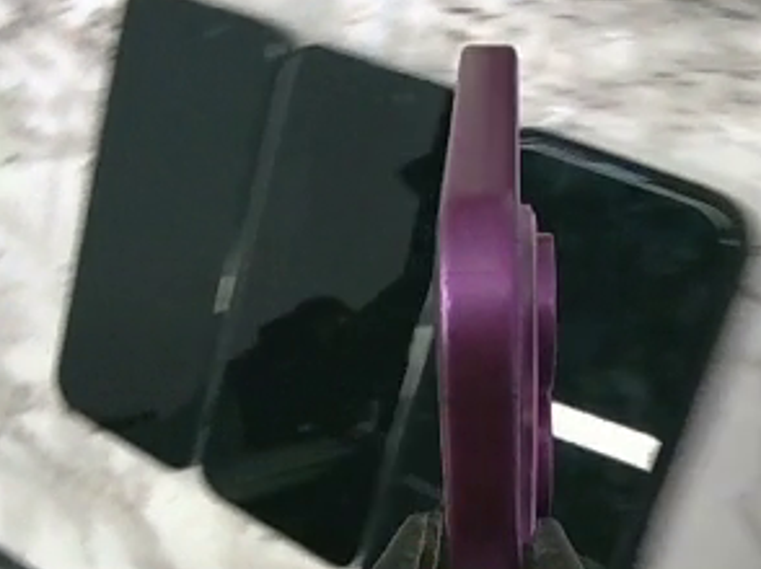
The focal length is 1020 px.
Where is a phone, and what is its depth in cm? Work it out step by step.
Pixel: (192, 84)
Endpoints: (115, 433), (211, 7)
Size in pixels = sqrt((211 - 115)^2 + (433 - 7)^2) = 437 px
True size ≈ 14.3 cm
Distance from the camera = focal length * true size / size in pixels = 1020 * 14.3 / 437 = 33.4 cm
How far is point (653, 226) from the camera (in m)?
0.249
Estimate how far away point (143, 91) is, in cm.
32.2
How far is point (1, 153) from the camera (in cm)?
36.8
